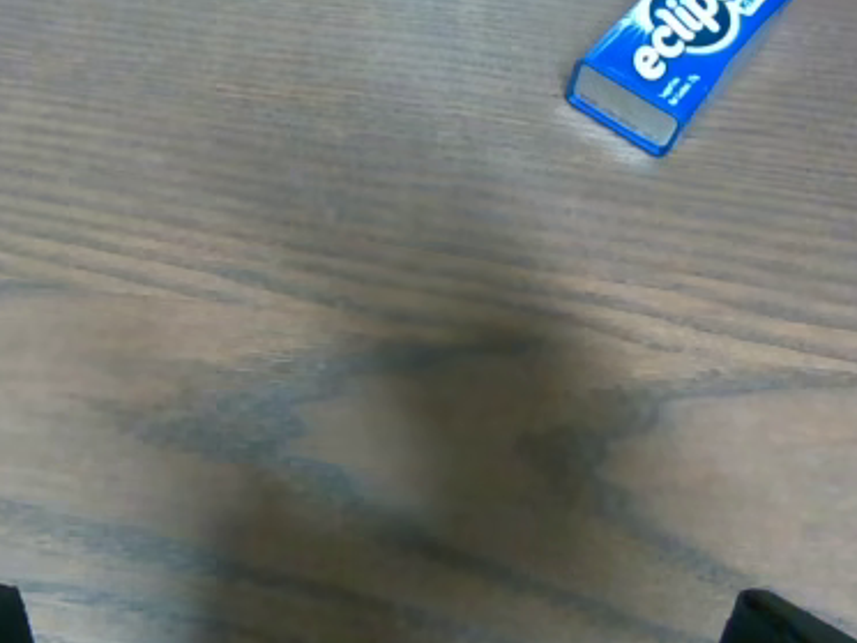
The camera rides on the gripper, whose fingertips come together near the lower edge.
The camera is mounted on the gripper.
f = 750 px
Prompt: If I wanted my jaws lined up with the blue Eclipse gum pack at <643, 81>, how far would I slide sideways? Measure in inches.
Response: That's 3.3 in to the right.

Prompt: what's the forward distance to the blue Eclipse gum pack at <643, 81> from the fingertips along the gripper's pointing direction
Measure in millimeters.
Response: Roughly 170 mm ahead of the tips.

